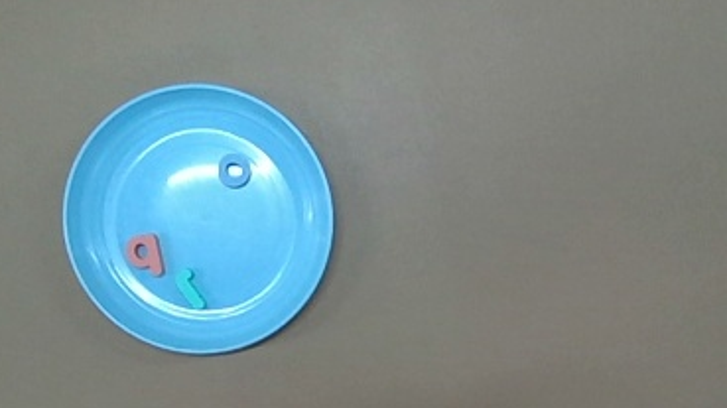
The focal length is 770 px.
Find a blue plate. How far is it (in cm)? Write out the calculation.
Pixel: (196, 205)
Opposite edges: (198, 85), (198, 353)
Span in the image = 353 - 85 = 268 px
Real span ≈ 19.8 cm
Distance = focal length · real span / span in the image = 770 · 19.8 / 268 = 56.9 cm
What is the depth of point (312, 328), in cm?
59.7
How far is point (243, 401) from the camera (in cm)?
59.9
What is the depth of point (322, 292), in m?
0.595
